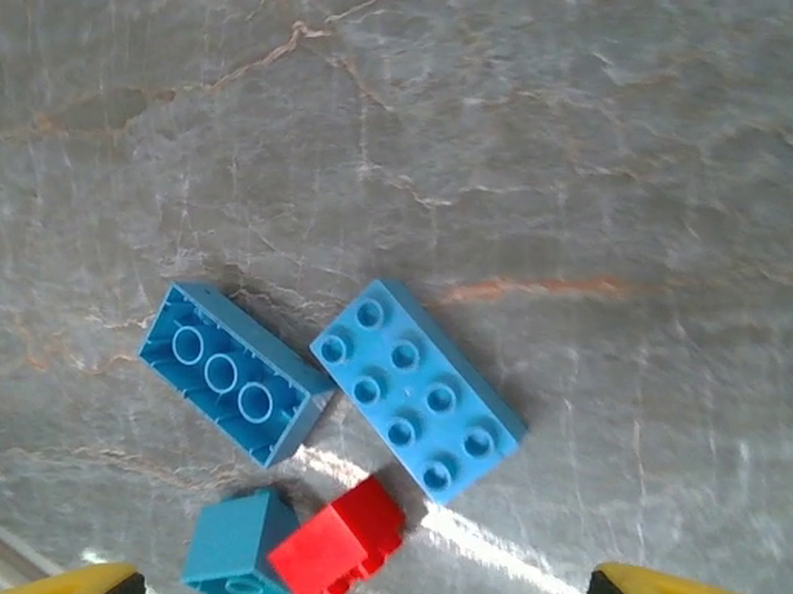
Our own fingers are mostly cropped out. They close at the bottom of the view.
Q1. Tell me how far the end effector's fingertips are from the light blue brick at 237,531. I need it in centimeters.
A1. It measures 12.0 cm.

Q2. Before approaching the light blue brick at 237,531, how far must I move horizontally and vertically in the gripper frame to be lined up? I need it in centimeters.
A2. Move 4.3 cm left and 6.8 cm down.

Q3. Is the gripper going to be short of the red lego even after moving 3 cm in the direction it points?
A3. yep

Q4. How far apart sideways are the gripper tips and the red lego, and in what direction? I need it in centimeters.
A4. Roughly 0.4 cm left for the red lego.

